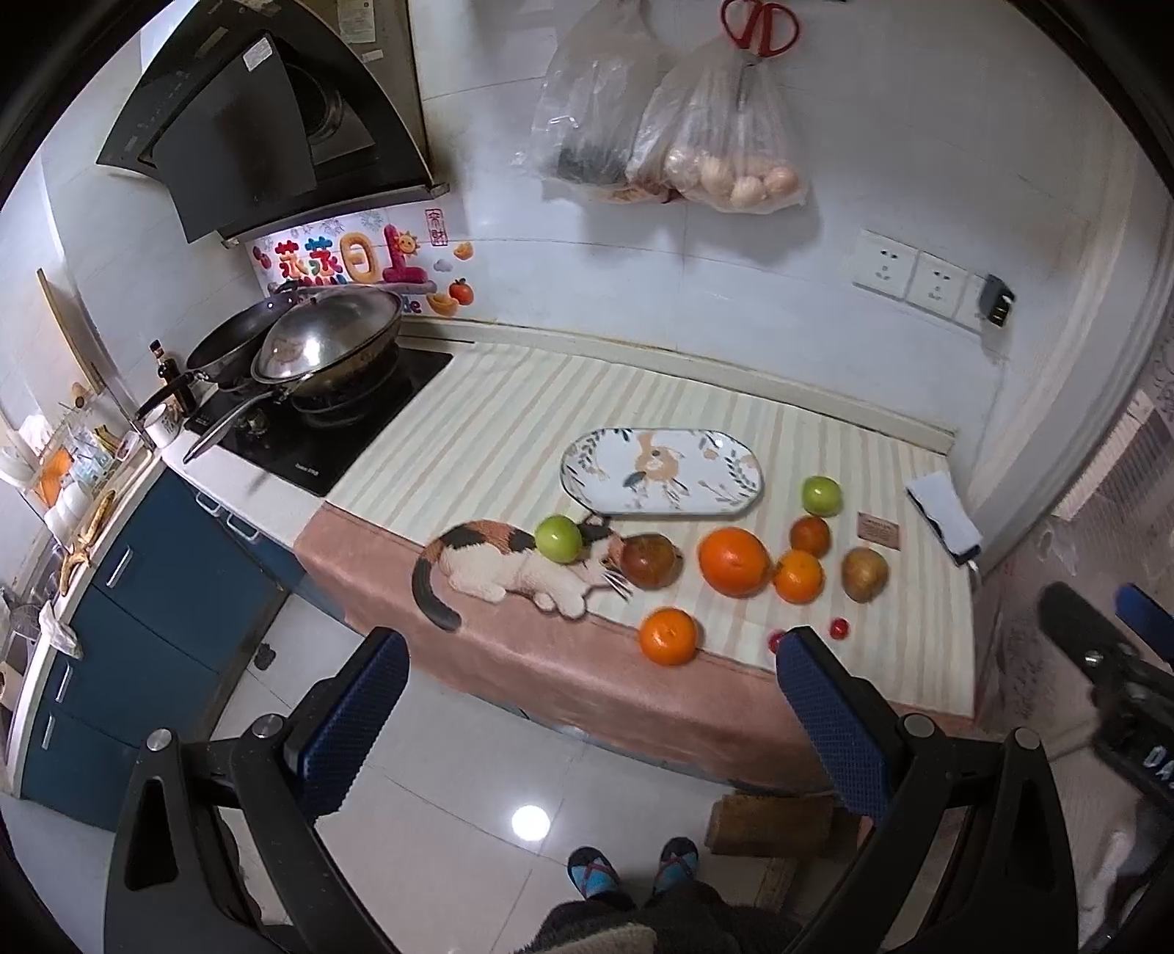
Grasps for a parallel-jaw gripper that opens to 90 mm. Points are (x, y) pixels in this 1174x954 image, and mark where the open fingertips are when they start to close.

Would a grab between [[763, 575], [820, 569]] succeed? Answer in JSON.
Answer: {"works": false, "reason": "blocked"}

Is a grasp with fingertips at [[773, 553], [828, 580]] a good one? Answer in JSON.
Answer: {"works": true}

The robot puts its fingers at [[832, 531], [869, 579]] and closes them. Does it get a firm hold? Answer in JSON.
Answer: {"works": false, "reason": "finger_hits_object"}

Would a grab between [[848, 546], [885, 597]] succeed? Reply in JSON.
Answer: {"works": true}

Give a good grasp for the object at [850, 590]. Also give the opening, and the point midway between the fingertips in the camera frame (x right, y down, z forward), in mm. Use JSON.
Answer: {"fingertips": [[832, 564], [890, 586]], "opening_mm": 89, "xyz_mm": [339, 97, 483]}

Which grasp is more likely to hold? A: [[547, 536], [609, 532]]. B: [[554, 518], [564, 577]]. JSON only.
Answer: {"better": "B", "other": "finger_hits_object"}

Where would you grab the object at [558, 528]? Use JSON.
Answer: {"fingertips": [[529, 551], [590, 541]]}

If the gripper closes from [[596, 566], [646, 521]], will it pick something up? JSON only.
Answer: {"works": false, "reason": "slips"}

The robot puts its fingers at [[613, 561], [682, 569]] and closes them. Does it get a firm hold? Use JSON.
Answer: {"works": true}

